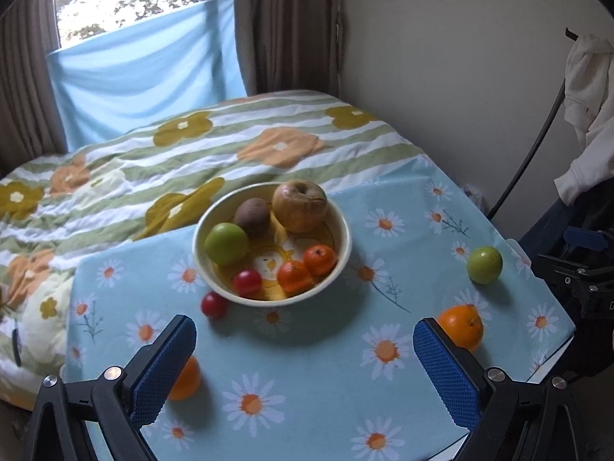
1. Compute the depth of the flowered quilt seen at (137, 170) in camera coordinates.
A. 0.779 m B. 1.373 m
A. 0.779 m
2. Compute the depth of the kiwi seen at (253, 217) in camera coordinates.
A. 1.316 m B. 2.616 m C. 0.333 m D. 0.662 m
C. 0.333 m
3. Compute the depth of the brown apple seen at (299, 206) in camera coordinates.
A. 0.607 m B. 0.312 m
B. 0.312 m
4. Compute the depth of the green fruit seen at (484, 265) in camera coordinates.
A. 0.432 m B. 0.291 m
B. 0.291 m
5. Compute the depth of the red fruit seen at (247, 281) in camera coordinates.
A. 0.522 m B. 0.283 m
B. 0.283 m
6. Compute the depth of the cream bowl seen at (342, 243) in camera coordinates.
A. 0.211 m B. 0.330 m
B. 0.330 m
